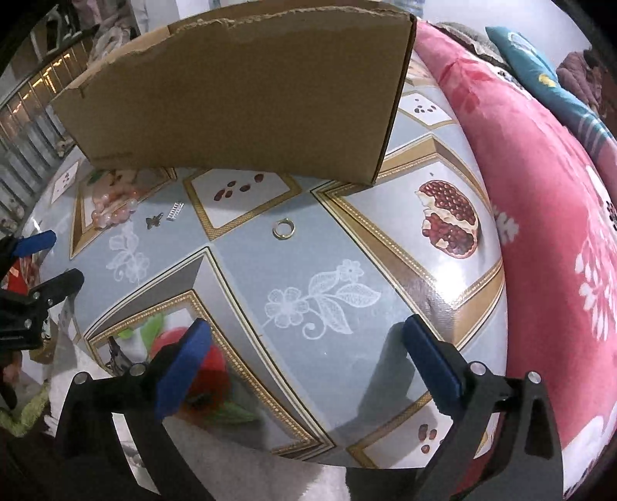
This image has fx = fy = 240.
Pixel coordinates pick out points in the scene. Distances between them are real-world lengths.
The distance from point (452, 375) to point (177, 327) is 13.1 cm.
The direct distance between point (164, 212) and point (393, 425) works out to 19.5 cm.
Along the camera's viewing axis, point (307, 453) is 8.6 cm out.
With point (452, 375) set to zero depth, point (177, 327) sits at 5.3 cm.
distance from point (307, 453) to point (413, 240) is roughly 13.2 cm
Measured from the camera, point (413, 240) is 13.1 cm away.
For point (442, 430) versus point (164, 212), closer to the camera is point (442, 430).
Point (393, 425) lies at roughly 9.0 cm from the camera.
